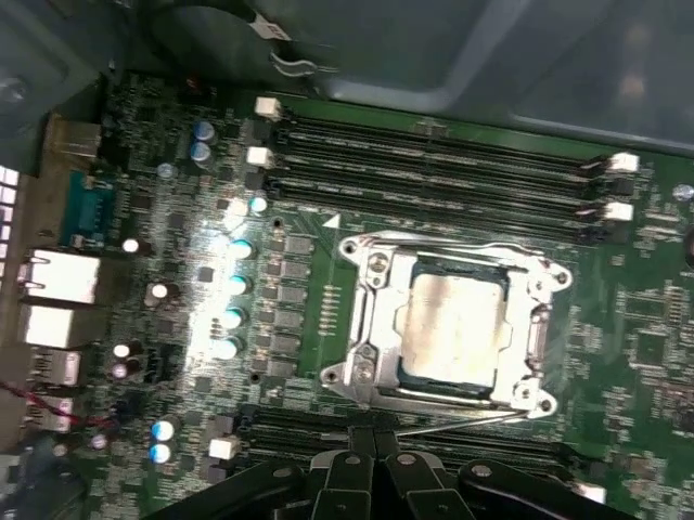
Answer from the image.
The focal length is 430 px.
Who's farther from the camera here, pixel x=628, y=61 or the green motherboard at x=141, y=195?
The green motherboard at x=141, y=195.
How far from the camera would you say pixel x=554, y=230 is? Roughly is fine.
Around 19 centimetres.
What's the depth of pixel x=569, y=184 in this frame? Roughly is fine.
Around 19 centimetres.
depth of pixel x=617, y=467
Roughly is fine.
Around 19 centimetres.
What depth would a depth sensor at the camera report for pixel x=525, y=359? Roughly is fine.
Around 18 centimetres.
What's the range from the camera to pixel x=324, y=371? Roughly is fine.
Around 18 centimetres.
